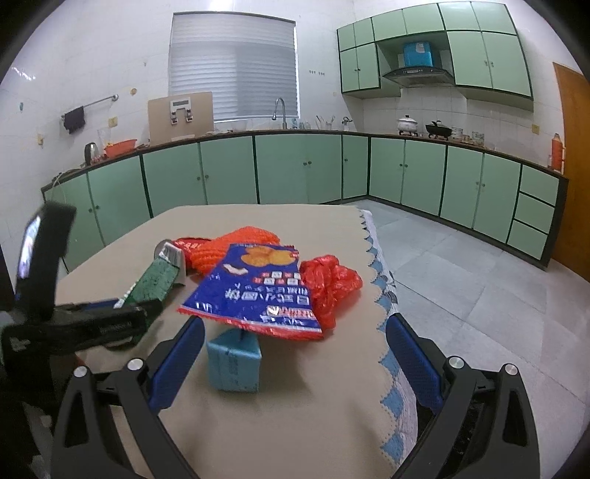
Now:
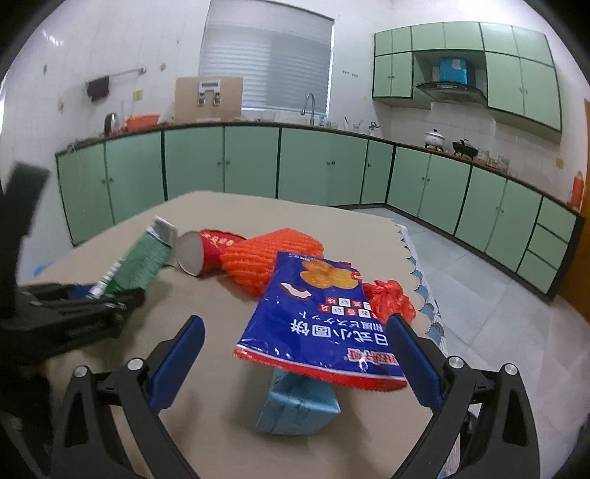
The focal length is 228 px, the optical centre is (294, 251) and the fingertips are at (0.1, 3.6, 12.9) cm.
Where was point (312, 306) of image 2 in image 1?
[247, 279]
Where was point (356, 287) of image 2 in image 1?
[292, 263]
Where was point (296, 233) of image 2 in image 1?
[253, 229]
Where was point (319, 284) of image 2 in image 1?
[257, 263]
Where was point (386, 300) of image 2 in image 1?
[316, 270]
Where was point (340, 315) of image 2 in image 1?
[270, 284]
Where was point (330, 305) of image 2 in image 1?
[263, 278]
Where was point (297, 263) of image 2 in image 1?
[241, 249]
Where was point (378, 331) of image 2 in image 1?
[302, 294]
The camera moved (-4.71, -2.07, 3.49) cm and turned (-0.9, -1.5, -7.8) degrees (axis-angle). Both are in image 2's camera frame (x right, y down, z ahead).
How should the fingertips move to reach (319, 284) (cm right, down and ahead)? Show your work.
Same point in image 1: (257, 263)
Lens distortion: small
Without the rotation = (257, 263) rotated by (0.9, 1.5, 7.8) degrees = (262, 255)
Parallax in x = 262 - 319 = -57 px
Pixels from centre = 262 - 294 = -32 px
Depth = (focal length * move right - pixels from centre * move ahead) / parallax = (228 * (-4.71) - (-32) * 3.49) / (-57) = (-1073.88 - (-111.68)) / (-57) = -962.2 / (-57) = 16.9 cm
Right of the camera = (x - centre x) * depth / focal length = (319 - 294) * 16.9 / 228 = 1.9 cm
Down from the camera = (y - centre y) * depth / focal length = (284 - 251) * 16.9 / 228 = 2.4 cm
From the fingertips = (right, down, depth) - fingertips = (1.9, 2.4, 16.9) - (0.1, 3.6, 12.9) = (1.8, -1.2, 4.0) cm
Between the fingers? no
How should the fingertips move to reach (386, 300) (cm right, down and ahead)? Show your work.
Same point in image 1: (316, 270)
Lens distortion: too large to triangulate
Depth by eye ≈ 15.9 cm
Right of the camera ≈ 6.9 cm
Down from the camera ≈ 3.7 cm
From the fingertips = (right, down, depth) - fingertips = (6.9, 3.7, 15.9) - (0.1, 3.6, 12.9) = (6.8, 0.1, 3.0) cm
Between the fingers? no
